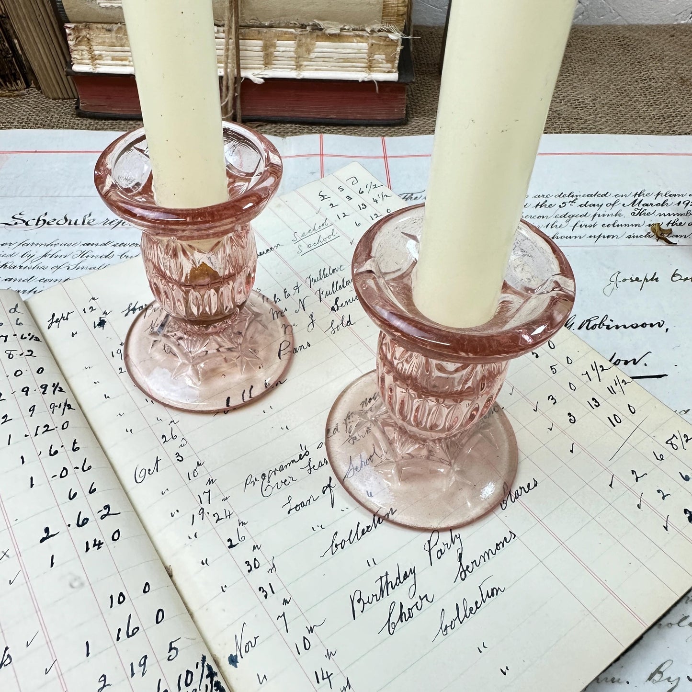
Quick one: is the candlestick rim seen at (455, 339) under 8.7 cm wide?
Yes

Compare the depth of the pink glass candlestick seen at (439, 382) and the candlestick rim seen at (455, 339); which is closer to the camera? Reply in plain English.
The candlestick rim sits closer.

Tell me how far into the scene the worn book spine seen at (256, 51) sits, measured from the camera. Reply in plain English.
It's roughly 40.8 cm from the lens.

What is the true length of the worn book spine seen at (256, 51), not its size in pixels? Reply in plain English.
13.9 cm.

